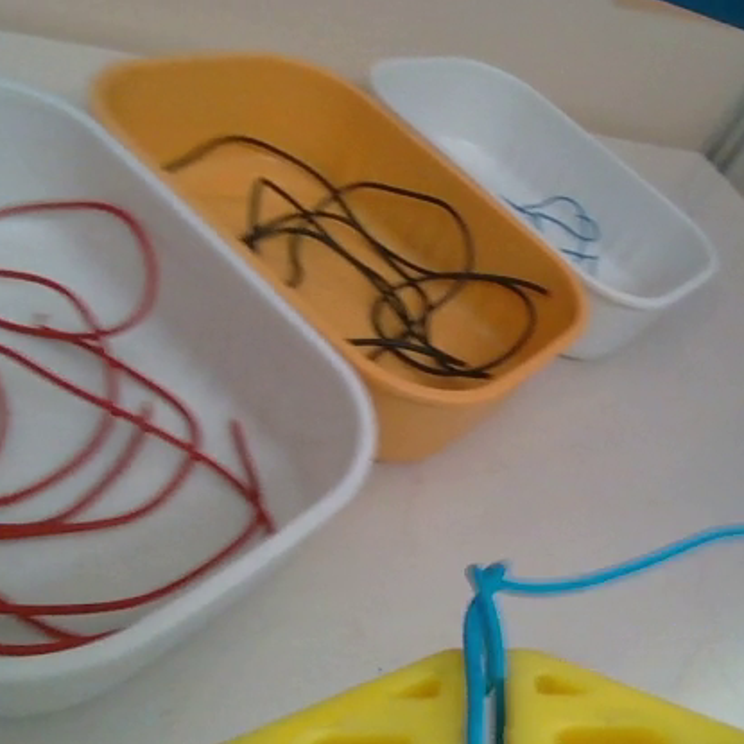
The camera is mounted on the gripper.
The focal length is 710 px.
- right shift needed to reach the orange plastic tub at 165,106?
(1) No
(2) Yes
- (1)
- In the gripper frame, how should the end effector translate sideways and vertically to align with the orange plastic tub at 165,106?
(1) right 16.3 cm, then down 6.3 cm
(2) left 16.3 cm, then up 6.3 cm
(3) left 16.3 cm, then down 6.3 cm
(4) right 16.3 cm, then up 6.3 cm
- (2)
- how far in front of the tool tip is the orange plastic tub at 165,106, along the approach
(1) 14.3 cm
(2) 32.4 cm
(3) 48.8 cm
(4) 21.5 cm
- (2)
